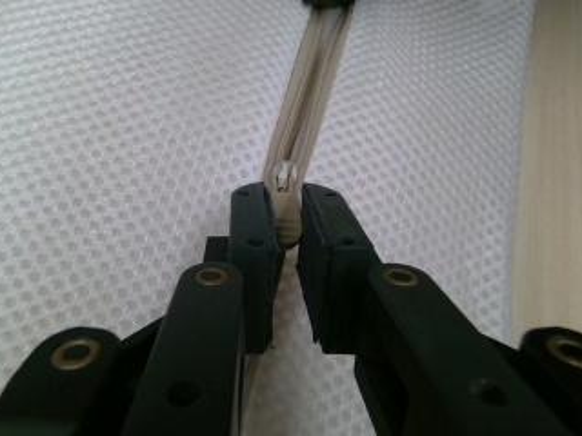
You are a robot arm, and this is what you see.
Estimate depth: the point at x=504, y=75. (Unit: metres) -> That's 0.17 m.
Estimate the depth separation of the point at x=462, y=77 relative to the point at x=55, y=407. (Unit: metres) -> Estimated 0.12 m.
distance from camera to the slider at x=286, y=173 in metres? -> It's about 0.11 m away.
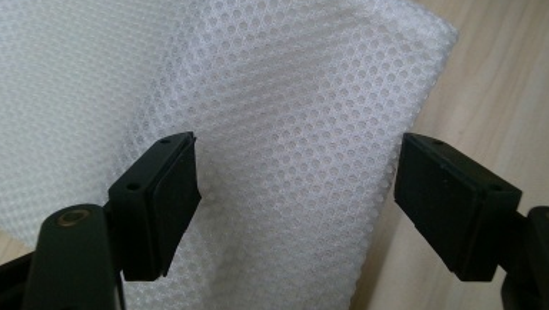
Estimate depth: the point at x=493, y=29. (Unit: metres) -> That's 0.14 m.
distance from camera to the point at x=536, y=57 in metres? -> It's about 0.14 m away.
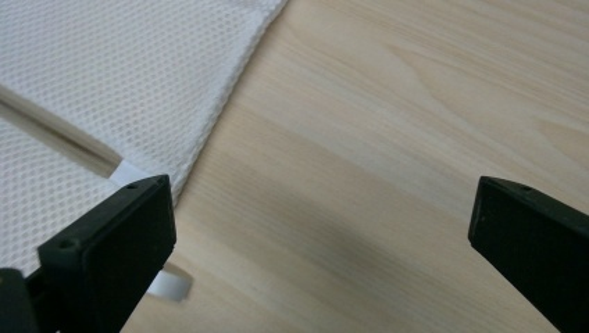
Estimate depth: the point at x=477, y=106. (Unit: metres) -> That's 0.16 m.
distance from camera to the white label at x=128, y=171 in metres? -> It's about 0.16 m away.
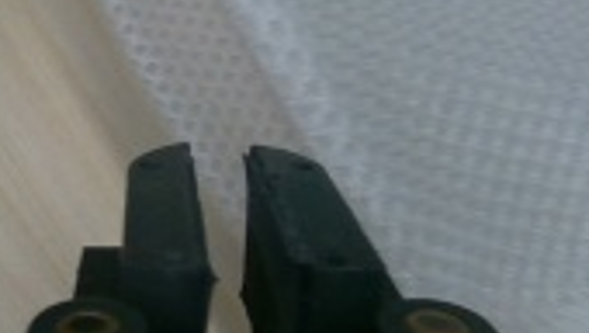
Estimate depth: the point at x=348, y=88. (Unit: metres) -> That's 0.17 m.
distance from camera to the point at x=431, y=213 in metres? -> It's about 0.16 m away.
